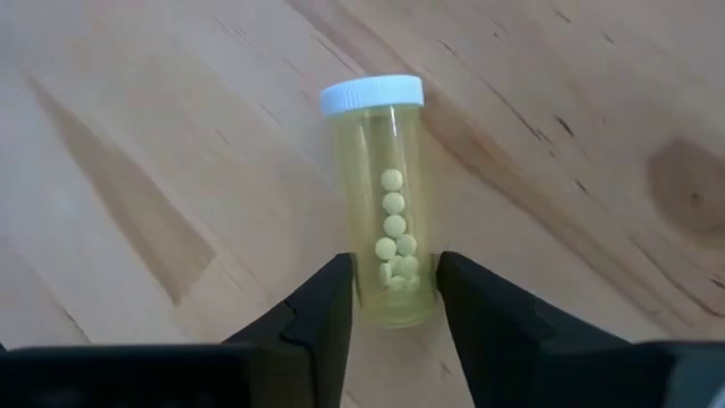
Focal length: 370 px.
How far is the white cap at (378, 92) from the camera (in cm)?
8.8
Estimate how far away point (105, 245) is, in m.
0.126
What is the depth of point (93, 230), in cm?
12.7
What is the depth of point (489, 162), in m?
0.090
